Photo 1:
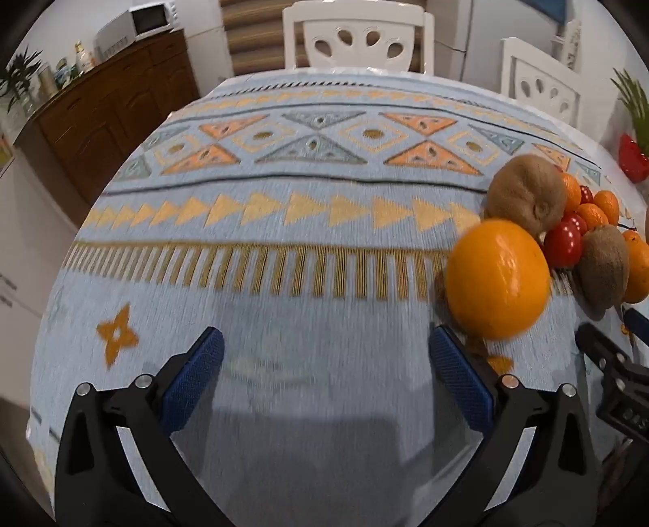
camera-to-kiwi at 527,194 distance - 4.2 inches
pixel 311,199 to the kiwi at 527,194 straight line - 5.4 inches
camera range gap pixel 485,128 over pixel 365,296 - 3.6 inches
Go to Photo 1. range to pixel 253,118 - 9.0 inches
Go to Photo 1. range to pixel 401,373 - 3.9 inches
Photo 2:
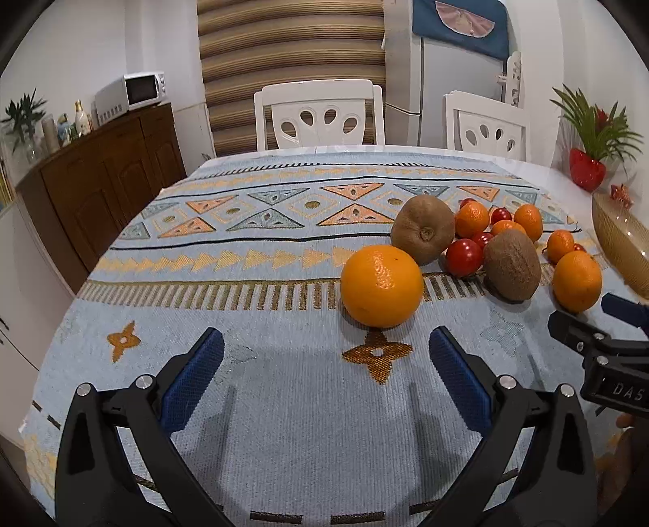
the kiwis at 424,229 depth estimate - 7.3 inches
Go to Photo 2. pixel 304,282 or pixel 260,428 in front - pixel 260,428
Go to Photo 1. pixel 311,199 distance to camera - 6.2 inches
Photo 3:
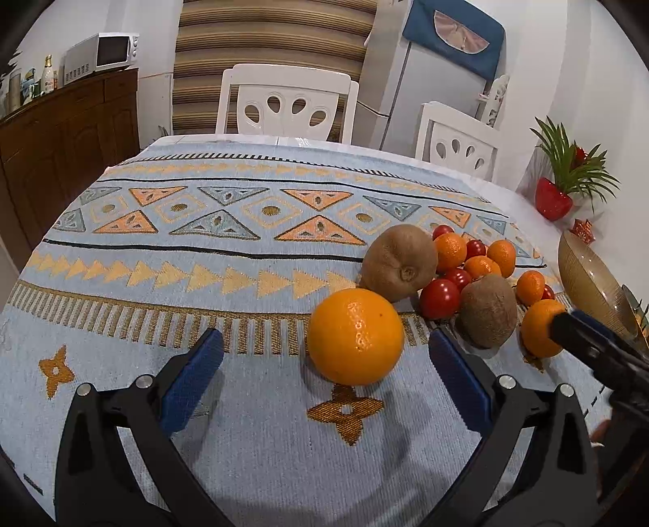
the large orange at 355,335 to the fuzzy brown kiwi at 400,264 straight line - 2.9 inches
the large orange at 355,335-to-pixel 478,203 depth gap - 10.7 inches
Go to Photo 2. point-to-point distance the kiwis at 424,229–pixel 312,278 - 3.9 inches
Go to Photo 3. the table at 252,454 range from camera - 3.8 inches
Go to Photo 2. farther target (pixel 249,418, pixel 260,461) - pixel 249,418
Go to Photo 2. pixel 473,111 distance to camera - 22.1 inches
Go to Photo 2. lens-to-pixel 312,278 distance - 8.0 inches
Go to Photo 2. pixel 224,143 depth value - 64.7 inches
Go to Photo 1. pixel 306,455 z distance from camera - 3.2 inches
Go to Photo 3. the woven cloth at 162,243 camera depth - 7.4 inches
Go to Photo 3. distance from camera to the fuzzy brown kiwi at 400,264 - 6.6 inches
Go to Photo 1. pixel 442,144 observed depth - 7.5 inches
